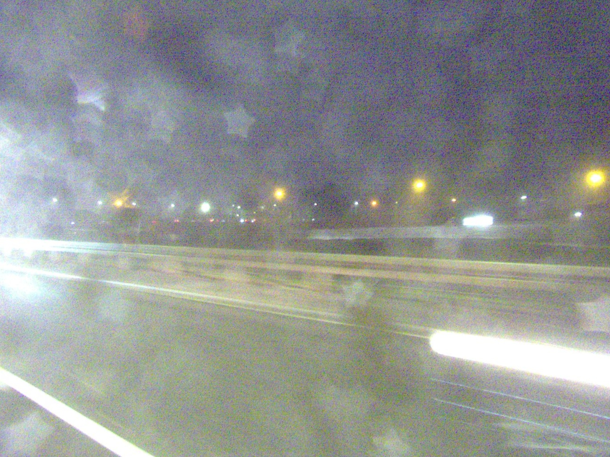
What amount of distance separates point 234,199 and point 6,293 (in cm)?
1338

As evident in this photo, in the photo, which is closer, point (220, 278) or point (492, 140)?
point (220, 278)

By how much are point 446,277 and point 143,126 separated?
4.39 metres

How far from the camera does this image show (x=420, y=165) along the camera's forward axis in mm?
12820

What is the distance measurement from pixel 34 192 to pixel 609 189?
5916 centimetres

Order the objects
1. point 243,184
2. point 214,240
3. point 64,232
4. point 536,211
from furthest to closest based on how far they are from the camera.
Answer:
point 64,232, point 243,184, point 214,240, point 536,211

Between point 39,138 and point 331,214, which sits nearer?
point 331,214

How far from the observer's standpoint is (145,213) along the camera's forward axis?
19.1 metres

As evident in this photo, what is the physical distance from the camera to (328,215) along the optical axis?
1364 cm

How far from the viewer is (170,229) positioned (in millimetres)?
17669

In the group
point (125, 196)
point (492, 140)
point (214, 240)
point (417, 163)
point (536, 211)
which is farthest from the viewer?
point (125, 196)

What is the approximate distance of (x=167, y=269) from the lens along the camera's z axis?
39.4 ft

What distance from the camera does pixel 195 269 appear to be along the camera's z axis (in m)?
11.7

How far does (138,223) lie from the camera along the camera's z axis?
64.6ft

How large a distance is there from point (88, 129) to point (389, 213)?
1028 centimetres

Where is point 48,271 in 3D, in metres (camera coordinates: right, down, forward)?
(-7.01, 1.15, 12.22)

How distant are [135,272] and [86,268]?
268 centimetres

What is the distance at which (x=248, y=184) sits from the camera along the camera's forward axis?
74.7 feet

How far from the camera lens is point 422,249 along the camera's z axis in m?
11.0

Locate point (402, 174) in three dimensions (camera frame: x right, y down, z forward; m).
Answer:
(2.90, -1.58, 13.44)

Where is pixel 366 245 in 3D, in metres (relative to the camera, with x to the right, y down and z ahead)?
(1.84, 0.50, 13.64)

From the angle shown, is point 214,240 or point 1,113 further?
point 1,113

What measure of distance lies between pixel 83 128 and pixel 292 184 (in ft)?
62.2
